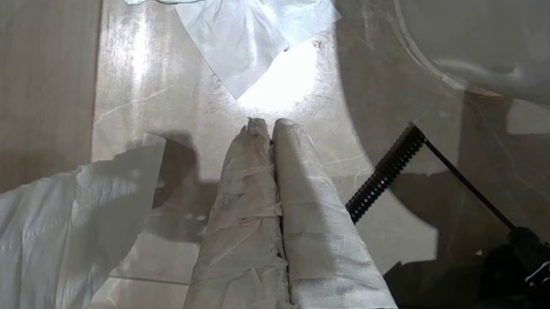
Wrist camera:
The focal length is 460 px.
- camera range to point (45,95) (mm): 414
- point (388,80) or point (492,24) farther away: point (388,80)
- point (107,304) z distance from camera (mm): 579
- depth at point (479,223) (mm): 604
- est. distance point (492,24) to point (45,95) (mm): 411
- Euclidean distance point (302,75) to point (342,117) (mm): 72
